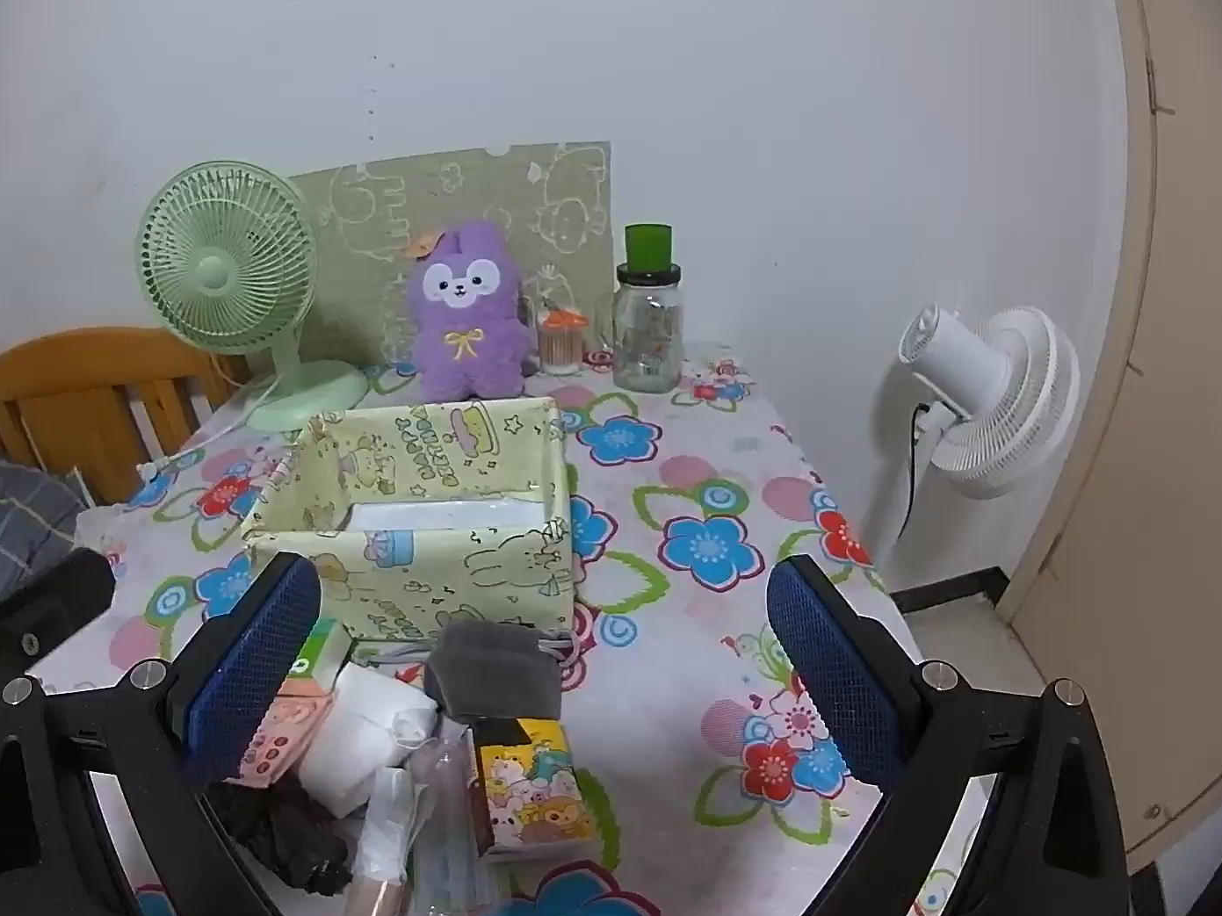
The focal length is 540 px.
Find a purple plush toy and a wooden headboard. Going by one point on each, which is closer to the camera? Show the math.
Purple plush toy: at (470, 347), depth ≈ 60.0 cm
Wooden headboard: at (85, 399), depth ≈ 74.6 cm
Depths: 60.0 < 74.6
Closer to the camera: purple plush toy
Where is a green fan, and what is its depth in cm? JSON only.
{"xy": [227, 244], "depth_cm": 45.4}
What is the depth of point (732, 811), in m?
0.20
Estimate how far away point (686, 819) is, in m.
0.20
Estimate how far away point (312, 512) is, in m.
0.36
